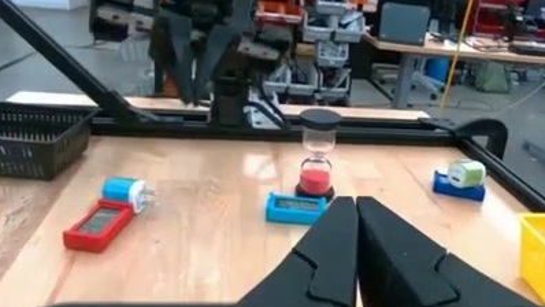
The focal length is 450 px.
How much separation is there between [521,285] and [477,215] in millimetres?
122

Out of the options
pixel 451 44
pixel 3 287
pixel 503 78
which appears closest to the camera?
pixel 3 287

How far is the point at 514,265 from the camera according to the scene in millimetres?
414

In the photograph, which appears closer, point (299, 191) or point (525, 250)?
point (525, 250)

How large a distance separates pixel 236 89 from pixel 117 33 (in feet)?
0.796

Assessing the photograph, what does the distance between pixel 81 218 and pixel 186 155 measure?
0.178 meters

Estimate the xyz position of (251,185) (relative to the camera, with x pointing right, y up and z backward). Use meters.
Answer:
(-0.024, -0.038, -0.535)

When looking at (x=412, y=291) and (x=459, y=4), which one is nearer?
(x=412, y=291)

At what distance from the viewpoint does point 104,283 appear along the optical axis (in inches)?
14.61

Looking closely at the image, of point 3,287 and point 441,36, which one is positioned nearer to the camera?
point 3,287

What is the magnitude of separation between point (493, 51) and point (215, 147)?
2.006 m

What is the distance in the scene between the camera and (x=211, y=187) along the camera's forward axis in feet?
1.726

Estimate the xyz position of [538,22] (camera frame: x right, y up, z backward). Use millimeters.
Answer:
(1674, 822, -2610)

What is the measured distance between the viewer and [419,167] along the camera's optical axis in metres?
0.613

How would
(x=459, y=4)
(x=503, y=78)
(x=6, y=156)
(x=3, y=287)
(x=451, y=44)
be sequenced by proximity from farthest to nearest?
(x=503, y=78)
(x=459, y=4)
(x=451, y=44)
(x=6, y=156)
(x=3, y=287)

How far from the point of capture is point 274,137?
665 mm

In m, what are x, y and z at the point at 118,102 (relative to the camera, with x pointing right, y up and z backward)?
(-0.212, 0.072, -0.632)

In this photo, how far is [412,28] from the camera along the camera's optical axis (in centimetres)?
204.8

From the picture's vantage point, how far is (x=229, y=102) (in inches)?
25.93

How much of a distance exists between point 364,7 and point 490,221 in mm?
1889

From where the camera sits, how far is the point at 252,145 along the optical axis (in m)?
0.644

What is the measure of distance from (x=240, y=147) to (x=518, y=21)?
97.44 inches

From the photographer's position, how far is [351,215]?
0.300ft
